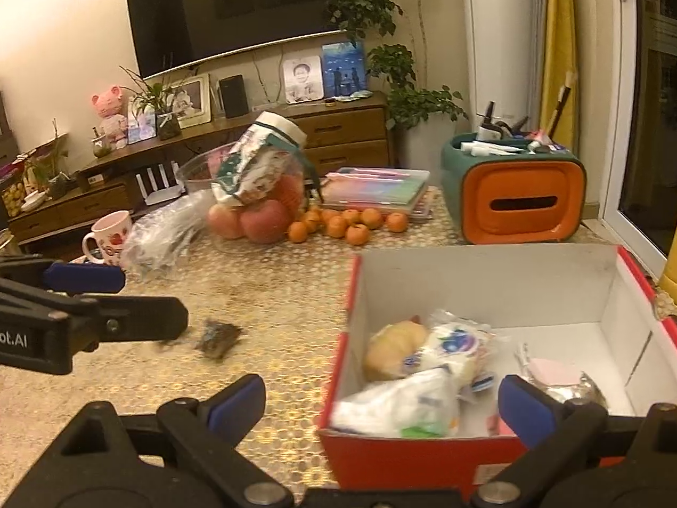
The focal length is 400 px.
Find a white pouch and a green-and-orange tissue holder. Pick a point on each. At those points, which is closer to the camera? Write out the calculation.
White pouch: at (404, 404), depth ≈ 23.5 cm
Green-and-orange tissue holder: at (515, 193), depth ≈ 49.1 cm
Compare the depths: 23.5 < 49.1
Answer: white pouch
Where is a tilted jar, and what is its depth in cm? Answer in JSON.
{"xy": [256, 165], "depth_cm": 58.4}
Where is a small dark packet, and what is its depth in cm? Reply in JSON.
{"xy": [219, 338], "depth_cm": 43.2}
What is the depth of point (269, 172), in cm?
59.4
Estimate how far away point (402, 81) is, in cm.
164.5
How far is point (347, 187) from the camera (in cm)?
67.1
